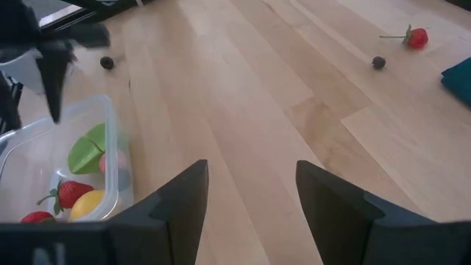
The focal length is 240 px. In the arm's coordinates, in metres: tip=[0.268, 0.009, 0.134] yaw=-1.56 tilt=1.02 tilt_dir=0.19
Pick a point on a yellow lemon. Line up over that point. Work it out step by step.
Yellow lemon: at (87, 202)
Where the gripper would land: (289, 240)
Error right in the image ≈ -0.204 m
Error up in the image ≈ 0.039 m
Image right, in the arm's axes = (cos(yaw), sin(yaw)) = (cos(-1.56), sin(-1.56)) = (0.011, -1.000)
Image up, in the arm's axes = (-sin(yaw), cos(yaw)) = (1.000, 0.011)
Move = error right * image right + error up * image up = -0.204 * (0.011, -1.000) + 0.039 * (1.000, 0.011) = (0.037, 0.204) m
New position = tip + move = (0.268, 0.009) + (0.037, 0.204) = (0.305, 0.213) m
Distance to move = sqrt(0.037^2 + 0.204^2) = 0.207 m
Already lined up (within 0.02 m)? 0.207 >= 0.02, so no
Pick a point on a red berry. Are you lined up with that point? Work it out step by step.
Red berry: at (40, 216)
Where the gripper would land: (289, 240)
Error right in the image ≈ -0.280 m
Error up in the image ≈ 0.034 m
Image right, in the arm's axes = (cos(yaw), sin(yaw)) = (cos(-1.56), sin(-1.56)) = (0.011, -1.000)
Image up, in the arm's axes = (-sin(yaw), cos(yaw)) = (1.000, 0.011)
Move = error right * image right + error up * image up = -0.280 * (0.011, -1.000) + 0.034 * (1.000, 0.011) = (0.031, 0.280) m
New position = tip + move = (0.268, 0.009) + (0.031, 0.280) = (0.299, 0.289) m
Distance to move = sqrt(0.031^2 + 0.280^2) = 0.282 m
Lined up (within 0.02 m)? 0.282 >= 0.02, so no
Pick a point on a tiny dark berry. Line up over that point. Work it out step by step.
Tiny dark berry: at (378, 62)
Where the gripper would land: (289, 240)
Error right in the image ≈ 0.140 m
Error up in the image ≈ 0.199 m
Image right, in the arm's axes = (cos(yaw), sin(yaw)) = (cos(-1.56), sin(-1.56)) = (0.011, -1.000)
Image up, in the arm's axes = (-sin(yaw), cos(yaw)) = (1.000, 0.011)
Move = error right * image right + error up * image up = 0.140 * (0.011, -1.000) + 0.199 * (1.000, 0.011) = (0.201, -0.138) m
New position = tip + move = (0.268, 0.009) + (0.201, -0.138) = (0.469, -0.129) m
Distance to move = sqrt(0.201^2 + (-0.138)^2) = 0.244 m
Already lined up (within 0.02 m)? 0.244 >= 0.02, so no
